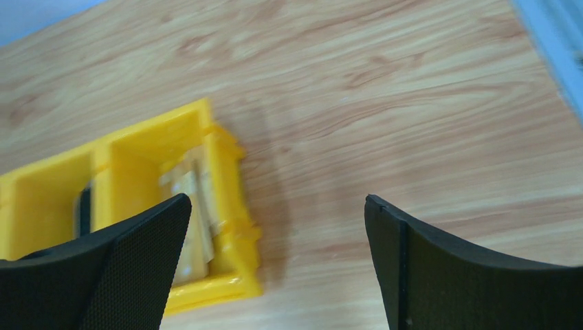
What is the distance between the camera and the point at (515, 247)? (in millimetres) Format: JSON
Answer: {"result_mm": 242}
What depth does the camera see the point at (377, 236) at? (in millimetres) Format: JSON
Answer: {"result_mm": 129}
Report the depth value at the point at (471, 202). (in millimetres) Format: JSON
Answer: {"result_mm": 259}
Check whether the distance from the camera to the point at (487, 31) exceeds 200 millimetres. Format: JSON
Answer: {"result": true}
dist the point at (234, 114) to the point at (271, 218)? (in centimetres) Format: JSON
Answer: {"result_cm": 13.3}
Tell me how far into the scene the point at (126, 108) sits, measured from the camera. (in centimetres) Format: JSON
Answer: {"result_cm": 40.0}
